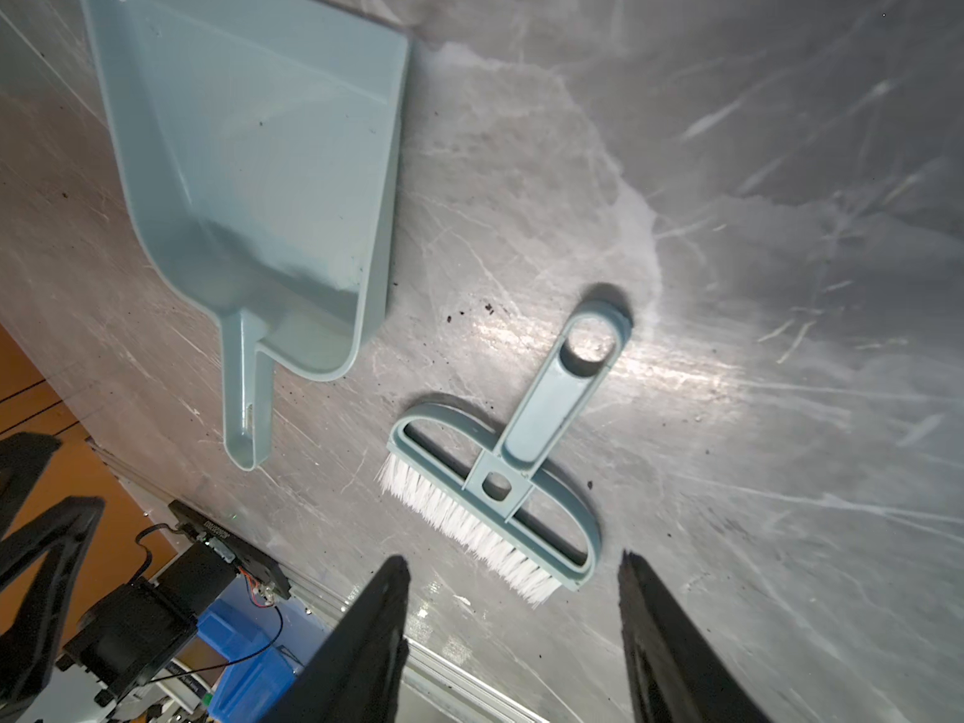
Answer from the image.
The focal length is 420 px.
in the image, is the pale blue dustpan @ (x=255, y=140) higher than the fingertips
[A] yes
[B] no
A
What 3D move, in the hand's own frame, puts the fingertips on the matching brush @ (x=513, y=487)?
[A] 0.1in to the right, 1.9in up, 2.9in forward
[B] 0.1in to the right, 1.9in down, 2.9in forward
B
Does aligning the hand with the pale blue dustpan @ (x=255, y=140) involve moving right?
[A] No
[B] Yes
A
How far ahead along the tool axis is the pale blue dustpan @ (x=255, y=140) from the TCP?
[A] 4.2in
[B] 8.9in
A
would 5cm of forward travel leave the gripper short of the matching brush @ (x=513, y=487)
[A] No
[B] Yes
B
